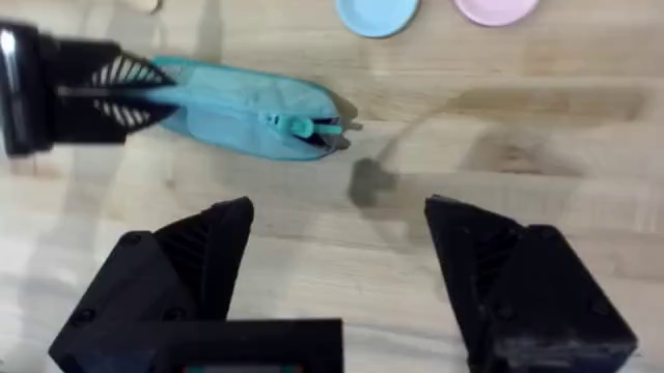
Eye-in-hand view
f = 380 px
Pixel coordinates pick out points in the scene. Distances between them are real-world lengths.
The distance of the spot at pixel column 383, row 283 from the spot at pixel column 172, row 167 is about 27.7 cm.
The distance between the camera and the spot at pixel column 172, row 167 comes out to 44.7 cm.
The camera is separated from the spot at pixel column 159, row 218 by 45.8 cm.
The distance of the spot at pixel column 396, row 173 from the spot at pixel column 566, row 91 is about 17.4 cm.
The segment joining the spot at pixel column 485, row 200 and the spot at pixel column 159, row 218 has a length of 37.1 cm.
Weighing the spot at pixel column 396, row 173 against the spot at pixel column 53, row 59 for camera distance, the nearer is the spot at pixel column 53, row 59.
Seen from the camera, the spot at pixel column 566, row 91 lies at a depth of 35.1 cm.
